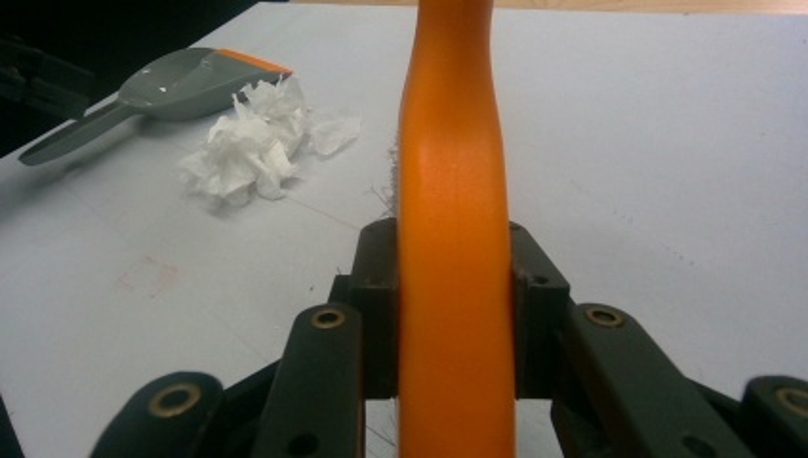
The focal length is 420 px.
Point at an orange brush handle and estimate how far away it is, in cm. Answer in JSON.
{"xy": [456, 344], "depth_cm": 7.6}
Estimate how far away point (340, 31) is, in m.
0.486
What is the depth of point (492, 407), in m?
0.074
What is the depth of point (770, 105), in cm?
24.3
